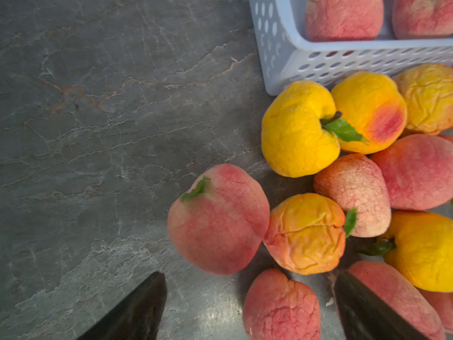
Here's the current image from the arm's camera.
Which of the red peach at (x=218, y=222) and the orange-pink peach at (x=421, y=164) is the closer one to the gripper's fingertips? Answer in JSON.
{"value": "red peach"}

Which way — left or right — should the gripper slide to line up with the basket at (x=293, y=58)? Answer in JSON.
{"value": "right"}

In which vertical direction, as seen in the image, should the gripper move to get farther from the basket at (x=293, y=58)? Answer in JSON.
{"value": "down"}

